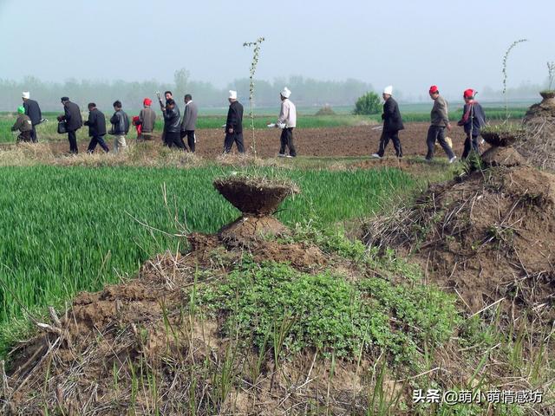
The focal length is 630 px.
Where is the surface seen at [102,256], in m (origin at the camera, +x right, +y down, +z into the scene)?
(-1.48, 0.41, 5.33)

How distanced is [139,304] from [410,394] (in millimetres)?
1545

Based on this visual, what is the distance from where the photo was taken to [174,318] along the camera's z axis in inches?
134

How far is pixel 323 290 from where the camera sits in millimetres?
3576

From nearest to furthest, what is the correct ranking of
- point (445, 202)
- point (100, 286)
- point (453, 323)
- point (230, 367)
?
1. point (230, 367)
2. point (453, 323)
3. point (100, 286)
4. point (445, 202)

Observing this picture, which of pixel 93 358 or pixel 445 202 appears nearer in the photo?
pixel 93 358

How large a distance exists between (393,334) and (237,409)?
0.97 meters

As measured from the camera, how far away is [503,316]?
188 inches

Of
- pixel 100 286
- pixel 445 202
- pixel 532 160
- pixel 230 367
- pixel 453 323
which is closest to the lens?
pixel 230 367

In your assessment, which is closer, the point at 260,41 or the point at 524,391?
the point at 524,391

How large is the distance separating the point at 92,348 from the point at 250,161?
982 centimetres

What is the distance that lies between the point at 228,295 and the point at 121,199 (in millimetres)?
5023

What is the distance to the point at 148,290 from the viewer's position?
147 inches

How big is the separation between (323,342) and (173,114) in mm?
12054

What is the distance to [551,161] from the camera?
10.3 meters

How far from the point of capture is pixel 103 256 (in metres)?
5.34

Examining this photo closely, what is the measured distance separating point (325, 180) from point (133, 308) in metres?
6.98

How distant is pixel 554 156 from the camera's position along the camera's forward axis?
10.4 metres

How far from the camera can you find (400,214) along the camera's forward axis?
238 inches

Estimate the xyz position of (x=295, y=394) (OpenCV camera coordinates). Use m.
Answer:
(0.09, 0.90, 3.02)

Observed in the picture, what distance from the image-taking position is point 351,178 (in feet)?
33.9

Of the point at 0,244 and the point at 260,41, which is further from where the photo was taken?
the point at 0,244

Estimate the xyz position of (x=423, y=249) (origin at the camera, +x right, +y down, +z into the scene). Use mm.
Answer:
(1294, 365, 5578)
